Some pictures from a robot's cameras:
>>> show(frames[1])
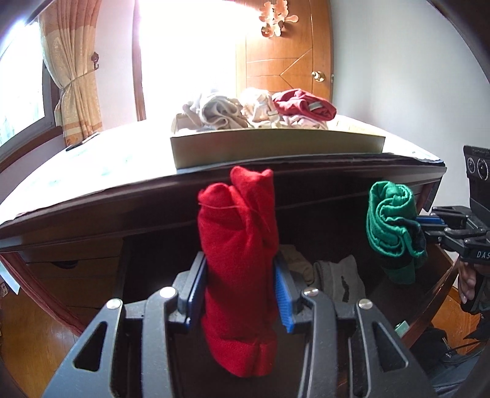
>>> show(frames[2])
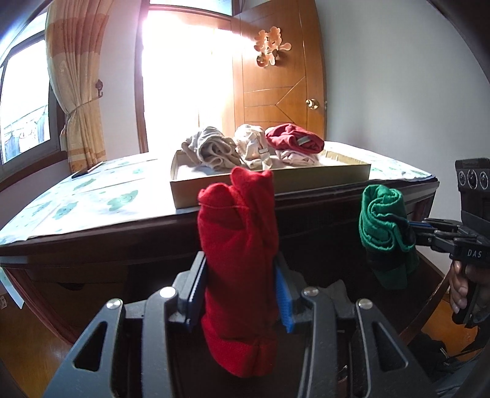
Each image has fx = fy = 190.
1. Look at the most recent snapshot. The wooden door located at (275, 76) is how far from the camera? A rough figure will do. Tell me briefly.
I'd estimate 1127 mm.
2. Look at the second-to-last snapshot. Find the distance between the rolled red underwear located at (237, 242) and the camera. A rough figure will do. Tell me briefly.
I'd estimate 107 mm.
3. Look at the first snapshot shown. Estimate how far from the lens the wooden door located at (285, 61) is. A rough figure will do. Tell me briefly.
994 mm from the camera.
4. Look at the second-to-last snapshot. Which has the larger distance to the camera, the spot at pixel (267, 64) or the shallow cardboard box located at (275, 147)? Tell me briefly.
The farther one is the spot at pixel (267, 64).
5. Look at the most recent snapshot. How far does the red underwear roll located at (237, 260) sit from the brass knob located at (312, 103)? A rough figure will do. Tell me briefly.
Looks like 1273 mm.
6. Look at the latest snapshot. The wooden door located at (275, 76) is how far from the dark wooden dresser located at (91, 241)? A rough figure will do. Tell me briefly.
Straight line: 1476 mm.
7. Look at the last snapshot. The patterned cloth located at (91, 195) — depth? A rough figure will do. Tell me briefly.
Roughly 286 mm from the viewpoint.
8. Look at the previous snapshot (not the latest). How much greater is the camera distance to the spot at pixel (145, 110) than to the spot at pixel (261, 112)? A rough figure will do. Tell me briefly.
About 766 mm further away.
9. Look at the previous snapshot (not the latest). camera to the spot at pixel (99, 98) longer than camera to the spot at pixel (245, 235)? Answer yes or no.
yes
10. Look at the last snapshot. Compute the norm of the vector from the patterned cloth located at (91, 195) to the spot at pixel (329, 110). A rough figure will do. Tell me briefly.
Around 1292 mm.
